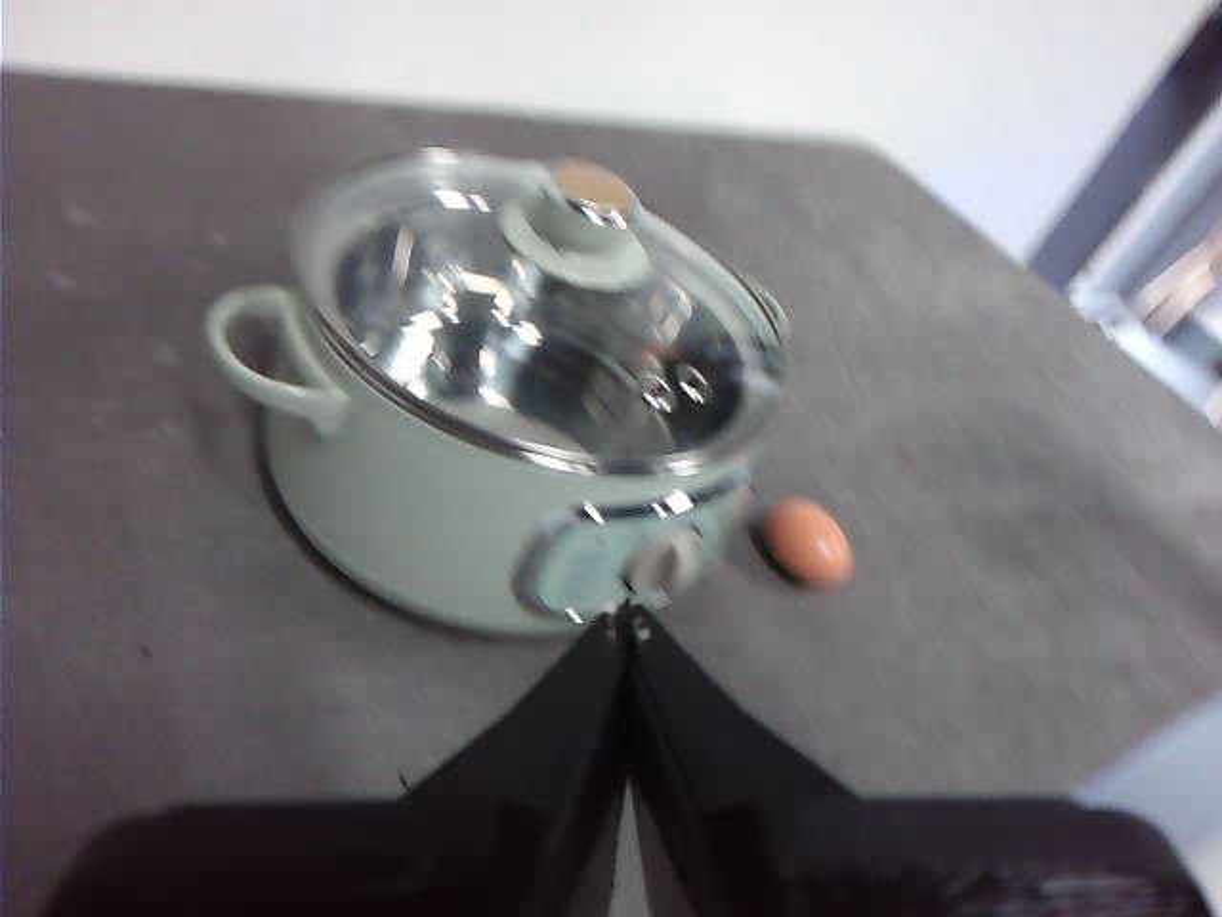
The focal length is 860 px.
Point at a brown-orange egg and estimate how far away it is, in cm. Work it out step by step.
Position in the image: (808, 543)
Edge pixels: (773, 508), (844, 579)
Size in pixels = √((844 − 773)² + (579 − 508)²) = 100 px
Actual size ≈ 6.1 cm
Distance from the camera = focal length × actual size ÷ size in pixels = 860 × 6.1 ÷ 100 = 52.5 cm
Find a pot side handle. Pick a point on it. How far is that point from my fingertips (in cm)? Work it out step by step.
Where the fingertips would meet: at (624, 634), depth ≈ 13.3 cm
Pot side handle: at (319, 402), depth ≈ 34.1 cm
Forward = object depth − fingertip depth = 34.1 − 13.3 = 20.8 cm
Right of the fingertips ≈ -12.0 cm
Down from the fingertips ≈ -4.9 cm
Straight-line distance = √(forward² + right² + down²) = √(20.8² + (-12.0)² + (-4.9)²) = 24.5 cm
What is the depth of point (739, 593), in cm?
51.0
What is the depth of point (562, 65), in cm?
88.5
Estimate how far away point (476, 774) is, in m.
0.083
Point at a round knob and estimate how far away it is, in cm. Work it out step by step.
Position in the image: (663, 568)
Edge pixels: (632, 590), (701, 541)
Size in pixels = √((701 − 632)² + (590 − 541)²) = 85 px
Actual size ≈ 3.7 cm
Distance from the camera = focal length × actual size ÷ size in pixels = 860 × 3.7 ÷ 85 = 37.4 cm
